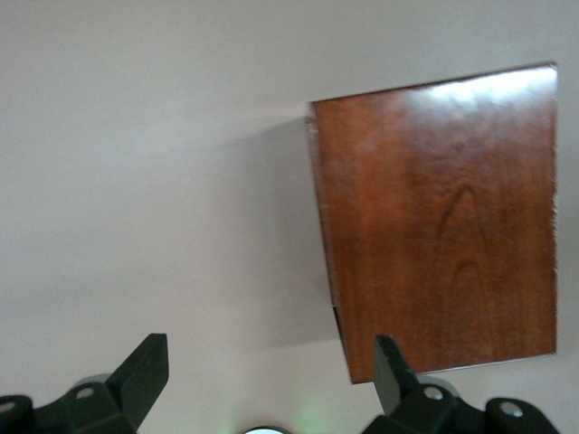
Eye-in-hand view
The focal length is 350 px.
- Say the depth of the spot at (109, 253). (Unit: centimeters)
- 62.7 cm.
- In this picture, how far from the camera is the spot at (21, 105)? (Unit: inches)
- 22.6 in.
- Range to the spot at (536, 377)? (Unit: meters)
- 0.675 m.
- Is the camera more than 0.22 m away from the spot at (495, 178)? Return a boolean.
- True
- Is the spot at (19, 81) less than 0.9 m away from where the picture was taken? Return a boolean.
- True
